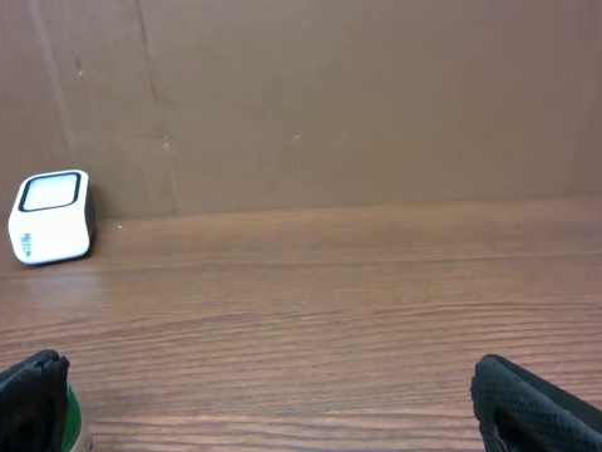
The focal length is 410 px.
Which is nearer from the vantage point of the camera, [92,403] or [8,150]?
[92,403]

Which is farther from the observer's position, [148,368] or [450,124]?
[450,124]

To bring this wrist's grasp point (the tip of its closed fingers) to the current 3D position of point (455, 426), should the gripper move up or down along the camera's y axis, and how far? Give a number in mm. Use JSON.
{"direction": "down", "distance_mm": 106}

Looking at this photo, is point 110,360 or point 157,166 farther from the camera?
point 157,166

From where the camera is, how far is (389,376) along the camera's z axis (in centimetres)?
33.2

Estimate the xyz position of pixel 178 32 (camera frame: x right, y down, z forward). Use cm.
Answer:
(-16.2, -25.6, 52.6)

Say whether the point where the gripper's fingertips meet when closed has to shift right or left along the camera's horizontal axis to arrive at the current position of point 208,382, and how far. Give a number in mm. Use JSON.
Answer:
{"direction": "left", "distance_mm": 70}

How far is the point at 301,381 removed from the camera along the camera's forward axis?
0.330m

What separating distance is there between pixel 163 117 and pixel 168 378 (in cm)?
38.3

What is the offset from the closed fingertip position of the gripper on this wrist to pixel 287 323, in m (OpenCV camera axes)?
(-0.008, 0.060, 0.300)

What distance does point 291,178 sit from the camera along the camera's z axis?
62.3cm

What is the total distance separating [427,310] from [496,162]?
328 mm

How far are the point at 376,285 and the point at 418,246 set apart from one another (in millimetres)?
107

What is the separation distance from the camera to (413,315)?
40.0 cm

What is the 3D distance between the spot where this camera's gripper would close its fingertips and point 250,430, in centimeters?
22.7

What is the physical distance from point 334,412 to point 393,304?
14.4 cm

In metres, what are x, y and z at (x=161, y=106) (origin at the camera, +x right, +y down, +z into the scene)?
(-0.199, -0.171, 0.567)

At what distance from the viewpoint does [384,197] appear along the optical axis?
0.643m

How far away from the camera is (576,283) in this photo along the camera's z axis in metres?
0.442

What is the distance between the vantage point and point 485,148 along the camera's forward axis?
613mm

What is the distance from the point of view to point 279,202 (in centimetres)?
64.0

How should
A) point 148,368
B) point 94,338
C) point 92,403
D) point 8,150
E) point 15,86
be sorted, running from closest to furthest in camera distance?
point 92,403 → point 148,368 → point 94,338 → point 15,86 → point 8,150

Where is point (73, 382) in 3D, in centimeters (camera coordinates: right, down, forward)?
(-19.2, 13.2, 33.1)

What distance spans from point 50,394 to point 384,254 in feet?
1.484

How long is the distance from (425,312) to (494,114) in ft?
1.124

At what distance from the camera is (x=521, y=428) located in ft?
0.270

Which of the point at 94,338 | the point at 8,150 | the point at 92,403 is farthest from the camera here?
the point at 8,150
